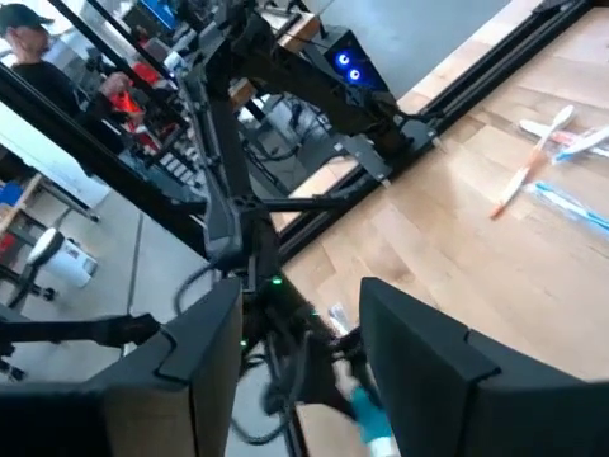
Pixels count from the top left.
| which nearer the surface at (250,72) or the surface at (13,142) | surface at (250,72) |
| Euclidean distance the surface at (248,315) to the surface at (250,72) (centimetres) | 28.9 |
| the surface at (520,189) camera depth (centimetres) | 55.5 |
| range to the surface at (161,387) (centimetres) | 5.3 |
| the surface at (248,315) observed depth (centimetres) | 42.0 |
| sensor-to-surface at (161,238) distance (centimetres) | 373.4 |
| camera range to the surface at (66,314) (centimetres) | 410.9 |
